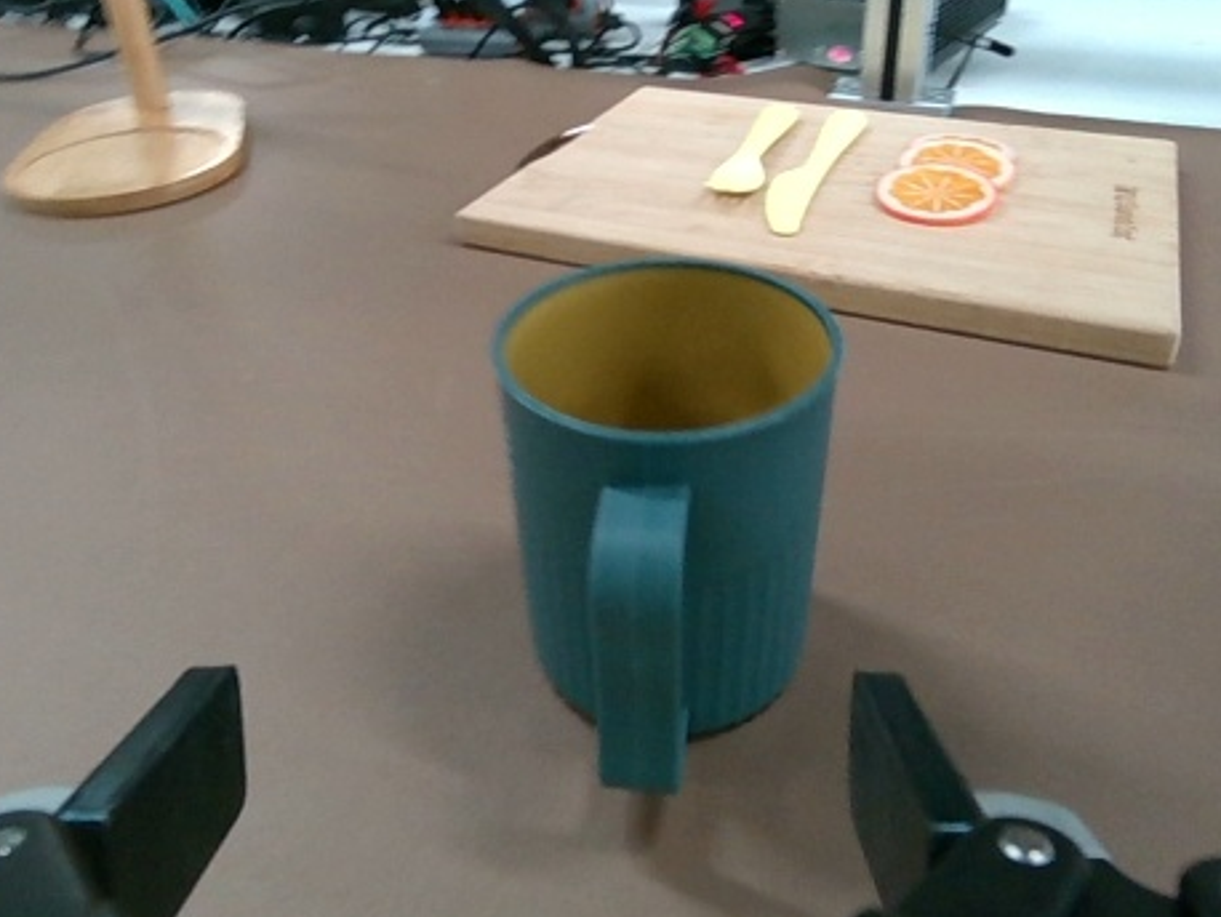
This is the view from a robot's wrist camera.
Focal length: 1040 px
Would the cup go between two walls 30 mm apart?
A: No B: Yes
A

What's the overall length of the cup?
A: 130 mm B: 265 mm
A

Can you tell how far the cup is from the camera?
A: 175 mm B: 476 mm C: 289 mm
C

